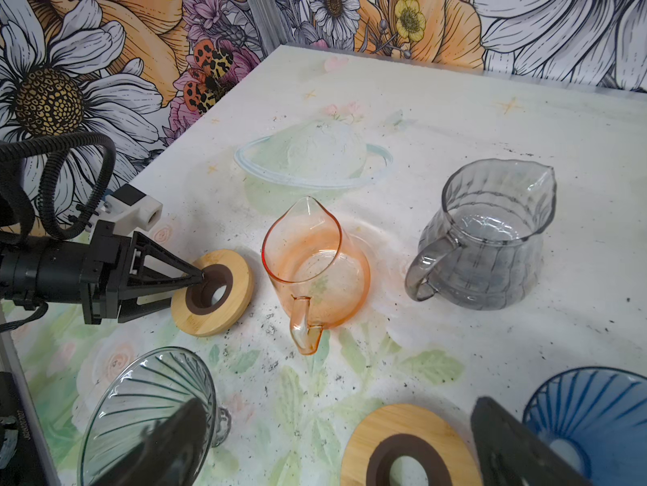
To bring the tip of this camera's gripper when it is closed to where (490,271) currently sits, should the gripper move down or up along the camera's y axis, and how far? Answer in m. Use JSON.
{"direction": "up", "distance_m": 0.033}

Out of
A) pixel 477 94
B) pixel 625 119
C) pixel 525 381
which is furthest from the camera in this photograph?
pixel 477 94

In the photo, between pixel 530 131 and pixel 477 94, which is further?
pixel 477 94

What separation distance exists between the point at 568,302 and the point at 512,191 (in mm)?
109

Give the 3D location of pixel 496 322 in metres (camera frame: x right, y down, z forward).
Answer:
(0.162, 0.070, 0.240)

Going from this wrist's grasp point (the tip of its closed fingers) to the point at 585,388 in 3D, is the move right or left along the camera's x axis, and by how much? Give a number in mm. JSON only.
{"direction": "right", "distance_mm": 154}

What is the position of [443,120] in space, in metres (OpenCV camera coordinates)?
(0.175, -0.165, 0.391)

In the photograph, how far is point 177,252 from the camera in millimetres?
408

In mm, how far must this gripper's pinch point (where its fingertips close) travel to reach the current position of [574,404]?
175

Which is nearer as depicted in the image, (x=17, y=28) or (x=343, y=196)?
(x=343, y=196)

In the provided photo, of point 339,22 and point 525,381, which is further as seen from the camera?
point 339,22

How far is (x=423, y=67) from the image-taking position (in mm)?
468

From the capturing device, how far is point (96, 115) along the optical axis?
0.526 m

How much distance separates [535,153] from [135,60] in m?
0.672

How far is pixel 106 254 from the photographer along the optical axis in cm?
26.7

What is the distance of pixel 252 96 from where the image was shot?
22.70 inches

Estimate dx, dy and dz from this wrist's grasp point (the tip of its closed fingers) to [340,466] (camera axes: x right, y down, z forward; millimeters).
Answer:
(11, 122, 129)

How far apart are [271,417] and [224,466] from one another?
5.7 cm

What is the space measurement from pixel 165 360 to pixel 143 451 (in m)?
0.188

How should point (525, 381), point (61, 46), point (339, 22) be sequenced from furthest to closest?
point (339, 22)
point (61, 46)
point (525, 381)

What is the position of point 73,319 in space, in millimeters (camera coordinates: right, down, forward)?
(-351, 102, 401)

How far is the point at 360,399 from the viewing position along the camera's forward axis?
9.51 inches

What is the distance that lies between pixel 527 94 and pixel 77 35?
0.690 metres

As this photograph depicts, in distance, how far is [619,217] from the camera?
255 mm

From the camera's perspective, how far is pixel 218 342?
12.40 inches

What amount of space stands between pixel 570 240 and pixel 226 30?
73.0cm

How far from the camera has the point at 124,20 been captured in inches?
20.00
